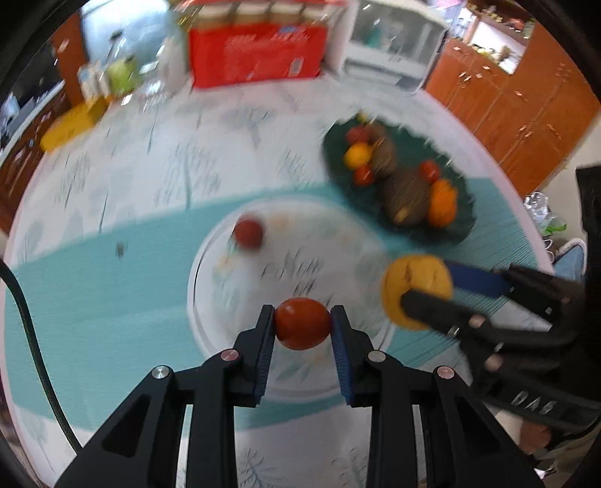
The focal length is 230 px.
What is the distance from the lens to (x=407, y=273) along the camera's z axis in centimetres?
12.9

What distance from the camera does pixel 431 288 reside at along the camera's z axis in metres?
0.119

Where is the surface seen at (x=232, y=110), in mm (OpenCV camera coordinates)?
(-113, -243, 326)

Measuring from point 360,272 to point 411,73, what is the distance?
0.543m

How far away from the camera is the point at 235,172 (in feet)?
0.862

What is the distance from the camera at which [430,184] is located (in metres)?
0.282

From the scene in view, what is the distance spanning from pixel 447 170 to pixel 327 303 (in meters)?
0.299

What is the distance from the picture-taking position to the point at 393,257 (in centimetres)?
23.8

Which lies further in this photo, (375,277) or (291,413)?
(375,277)

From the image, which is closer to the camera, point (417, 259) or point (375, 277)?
point (417, 259)

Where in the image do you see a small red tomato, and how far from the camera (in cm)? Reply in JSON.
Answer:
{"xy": [302, 329], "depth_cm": 10.7}

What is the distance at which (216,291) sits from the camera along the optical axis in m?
0.198

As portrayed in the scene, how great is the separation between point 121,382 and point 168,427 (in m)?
0.173

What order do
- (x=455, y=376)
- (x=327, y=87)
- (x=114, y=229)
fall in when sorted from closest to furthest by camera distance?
(x=455, y=376), (x=114, y=229), (x=327, y=87)

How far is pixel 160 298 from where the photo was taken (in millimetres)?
187

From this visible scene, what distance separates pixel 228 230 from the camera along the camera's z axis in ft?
0.744

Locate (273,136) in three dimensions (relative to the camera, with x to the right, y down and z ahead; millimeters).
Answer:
(-37, -172, 302)

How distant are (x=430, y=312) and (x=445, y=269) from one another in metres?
0.037
